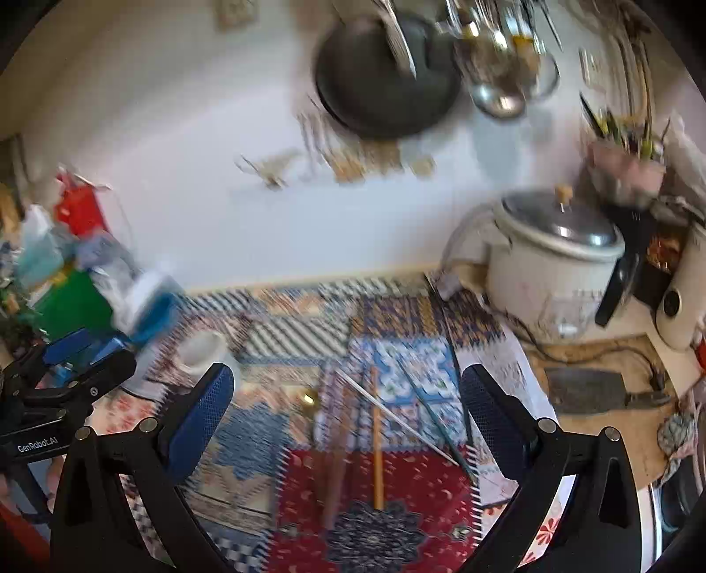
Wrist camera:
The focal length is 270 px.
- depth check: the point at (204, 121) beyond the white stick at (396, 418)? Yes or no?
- Yes
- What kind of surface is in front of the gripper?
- It is a counter or table covered with a colorful patchwork-patterned cloth, set against a white wall.
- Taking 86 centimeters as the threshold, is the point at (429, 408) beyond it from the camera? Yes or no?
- No
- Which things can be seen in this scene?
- There are chopstick-like sticks, a white roll, a patterned cloth, a lidded electric pot, a cleaver on a wooden board, a hanging pan, ladles, a container of utensils, and assorted bags.
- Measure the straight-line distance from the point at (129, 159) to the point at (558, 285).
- In the real scene, the point at (129, 159) and the point at (558, 285) are separated by 86.7 centimeters, point to point.
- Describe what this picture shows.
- A black gripper with its jaws open faces several thin sticks and utensils lying on a patterned cloth in a kitchen, with cookware hanging on the wall and a lidded pot to the right.
